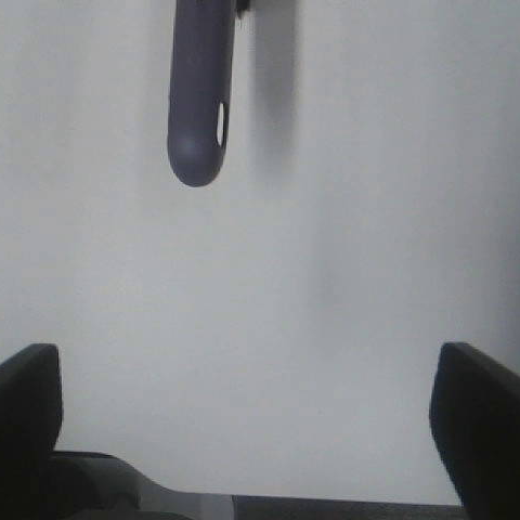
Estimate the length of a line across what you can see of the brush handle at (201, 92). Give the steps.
Physical span: about 2.8 cm
Endpoints: (171, 90), (229, 94)
Span in pixels = sqrt((229 - 171)^2 + (94 - 90)^2) = 58 px
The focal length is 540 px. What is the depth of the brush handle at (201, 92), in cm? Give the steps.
Distance from the camera = focal length * physical span / span in pixels = 540 * 2.8 / 58 = 26.1 cm
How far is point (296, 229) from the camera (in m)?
0.38
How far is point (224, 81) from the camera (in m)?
0.26
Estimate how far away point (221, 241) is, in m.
0.38
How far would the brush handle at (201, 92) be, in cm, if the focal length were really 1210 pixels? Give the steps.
Distance from the camera = focal length * physical span / span in pixels = 1210 * 2.8 / 58 = 58.4 cm
